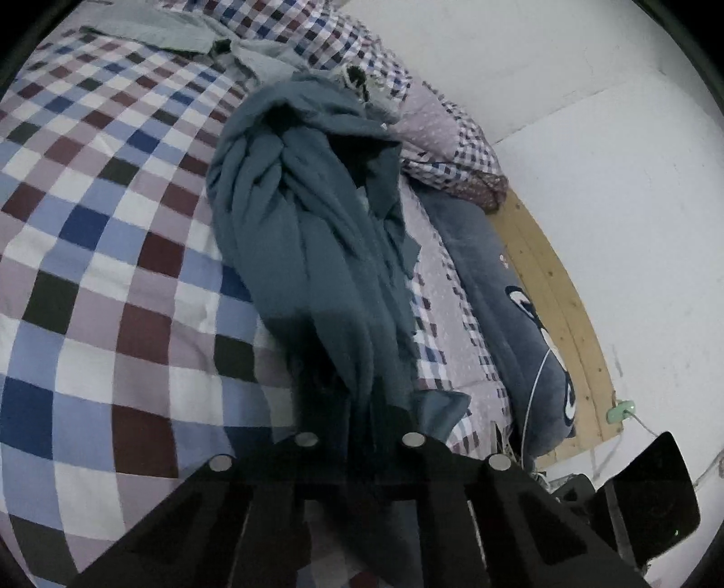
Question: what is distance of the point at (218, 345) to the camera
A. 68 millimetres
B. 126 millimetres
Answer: B. 126 millimetres

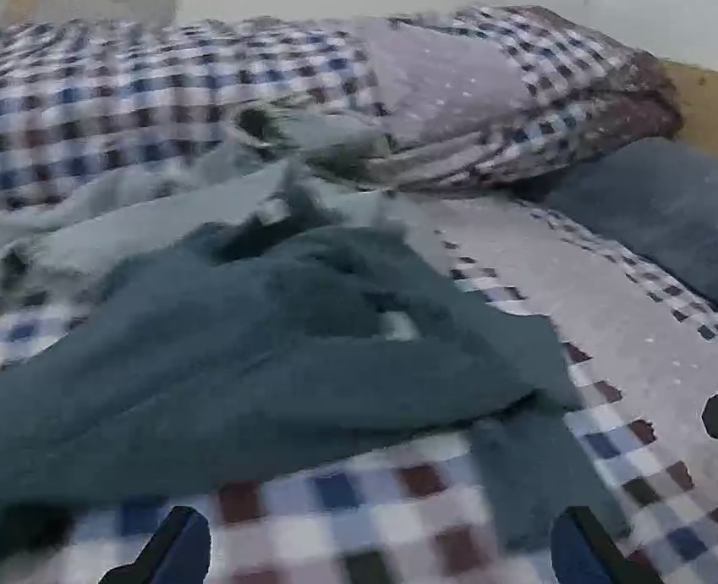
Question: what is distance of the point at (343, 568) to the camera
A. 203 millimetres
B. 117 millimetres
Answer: A. 203 millimetres

